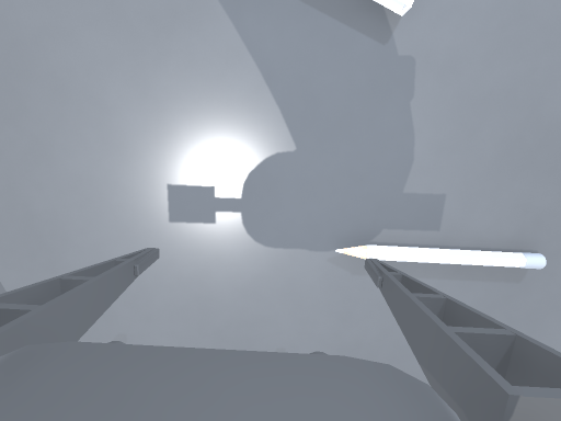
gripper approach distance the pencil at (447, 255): 4.6 centimetres.
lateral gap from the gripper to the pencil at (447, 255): Right by 12.2 centimetres.
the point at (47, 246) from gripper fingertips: 15.9 centimetres.
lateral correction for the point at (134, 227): Left.
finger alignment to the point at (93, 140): Left by 11.0 centimetres / up by 5.9 centimetres.
